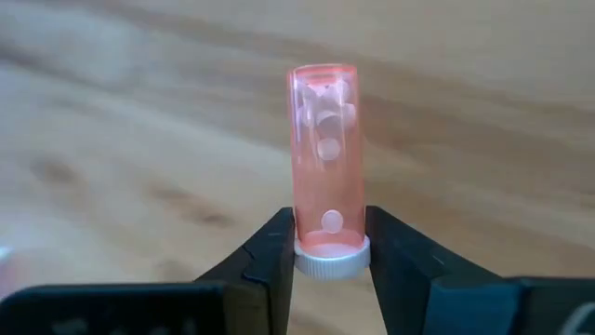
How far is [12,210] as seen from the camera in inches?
9.40

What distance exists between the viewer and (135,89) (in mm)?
175

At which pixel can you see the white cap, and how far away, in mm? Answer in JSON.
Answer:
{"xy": [331, 262], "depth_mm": 86}

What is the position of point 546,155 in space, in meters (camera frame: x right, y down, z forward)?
(0.095, -0.005, 0.118)

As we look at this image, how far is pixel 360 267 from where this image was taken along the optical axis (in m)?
0.089

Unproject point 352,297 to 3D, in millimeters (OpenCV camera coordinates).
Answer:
(25, 67, 156)

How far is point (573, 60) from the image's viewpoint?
109 mm

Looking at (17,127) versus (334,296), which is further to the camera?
(17,127)

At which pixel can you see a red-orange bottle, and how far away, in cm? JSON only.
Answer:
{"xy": [327, 177], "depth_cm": 9.2}

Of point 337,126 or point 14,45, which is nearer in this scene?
point 337,126

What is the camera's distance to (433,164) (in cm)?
13.1

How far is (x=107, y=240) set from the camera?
20.8cm

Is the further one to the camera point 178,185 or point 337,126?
point 178,185

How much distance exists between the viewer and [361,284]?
15.3 centimetres

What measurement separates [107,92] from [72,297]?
0.607 feet

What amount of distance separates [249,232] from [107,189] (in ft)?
0.351

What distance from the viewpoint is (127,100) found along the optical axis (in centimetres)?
17.9

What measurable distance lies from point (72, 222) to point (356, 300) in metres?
0.207
